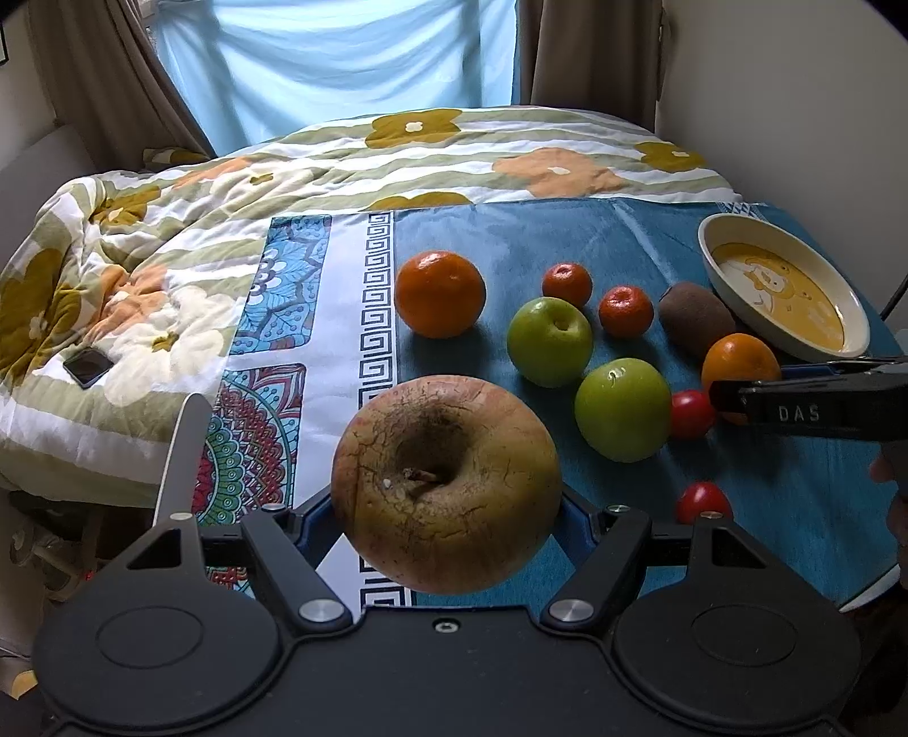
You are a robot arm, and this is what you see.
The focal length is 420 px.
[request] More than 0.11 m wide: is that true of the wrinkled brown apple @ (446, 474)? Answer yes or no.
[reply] no
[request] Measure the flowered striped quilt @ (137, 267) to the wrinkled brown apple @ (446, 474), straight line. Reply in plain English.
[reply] About 1.016 m apart.
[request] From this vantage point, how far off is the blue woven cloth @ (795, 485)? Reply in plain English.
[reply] I'd say 0.203 m.
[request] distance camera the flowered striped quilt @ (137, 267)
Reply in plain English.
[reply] Around 0.758 m.
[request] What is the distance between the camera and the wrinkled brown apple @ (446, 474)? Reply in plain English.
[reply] The wrinkled brown apple @ (446, 474) sits about 0.113 m away.
